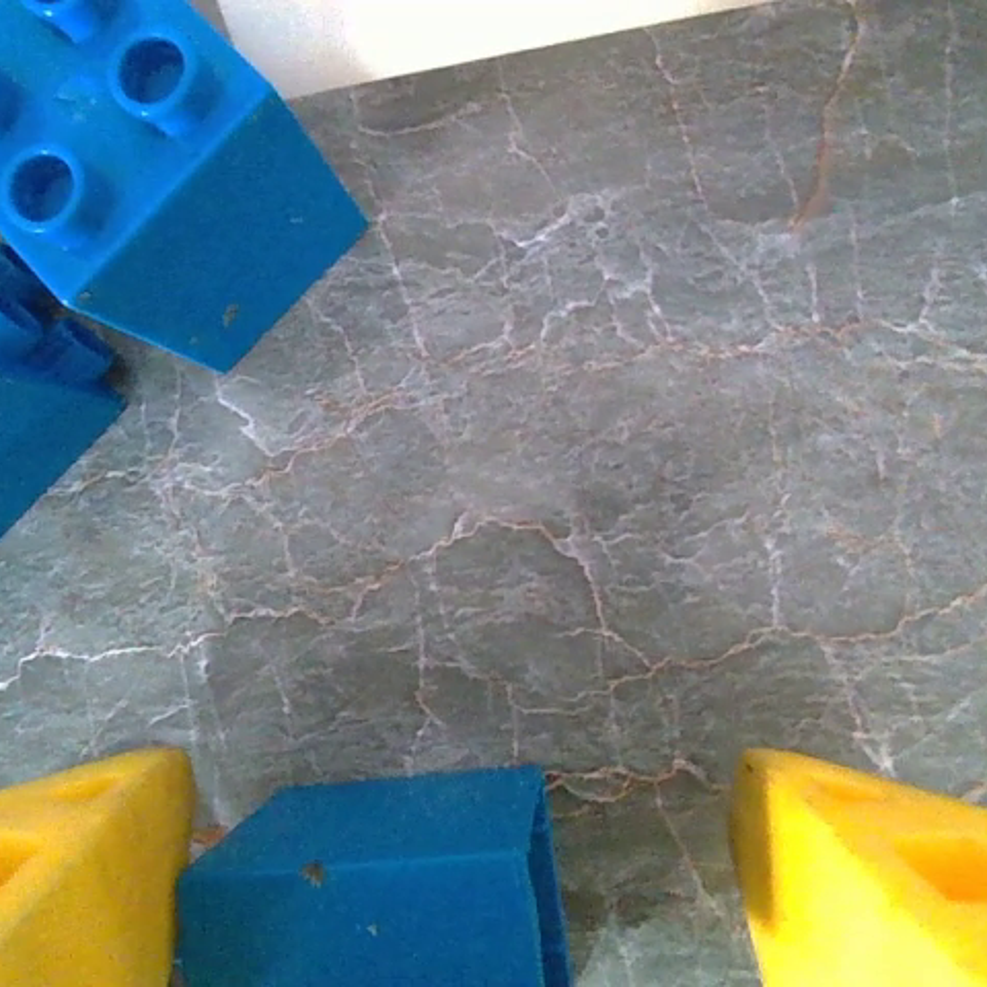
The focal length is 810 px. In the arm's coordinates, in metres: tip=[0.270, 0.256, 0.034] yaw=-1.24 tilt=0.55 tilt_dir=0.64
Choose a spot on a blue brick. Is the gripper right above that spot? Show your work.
Blue brick: at (128, 153)
Going straight down, the gripper lands at: (466, 789)
Offset right in the image ~ -0.032 m
Offset up in the image ~ 0.068 m
Image right, in the arm's axes = (cos(yaw), sin(yaw)) = (cos(-1.24), sin(-1.24)) = (0.325, -0.946)
Image up, in the arm's axes = (-sin(yaw), cos(yaw)) = (0.946, 0.325)
Move = offset right * image right + offset up * image up = -0.032 * (0.325, -0.946) + 0.068 * (0.946, 0.325) = (0.054, 0.052) m
New position = tip + move = (0.270, 0.256) + (0.054, 0.052) = (0.324, 0.308) m
Distance to move = sqrt(0.054**2 + 0.052**2) = 0.075 m
Lined up (within 0.02 m)? 0.075 >= 0.02, so no
